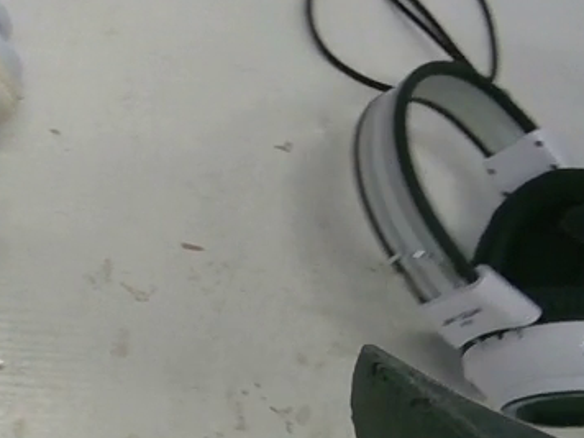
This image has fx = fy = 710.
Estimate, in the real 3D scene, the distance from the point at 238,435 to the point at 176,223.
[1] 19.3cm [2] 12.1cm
2
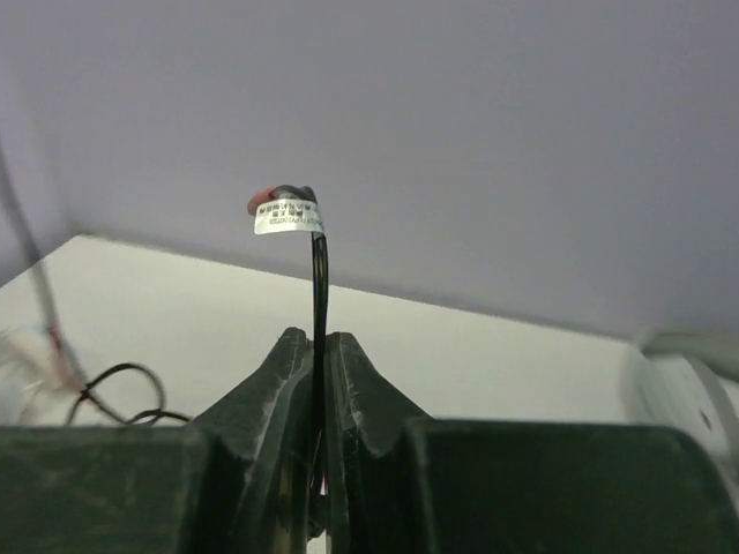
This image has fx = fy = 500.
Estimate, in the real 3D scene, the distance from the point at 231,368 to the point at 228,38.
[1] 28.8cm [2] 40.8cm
2
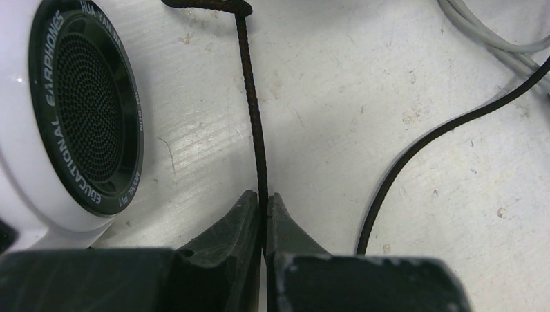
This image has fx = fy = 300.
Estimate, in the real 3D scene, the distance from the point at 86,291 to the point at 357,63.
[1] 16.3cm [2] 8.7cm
1
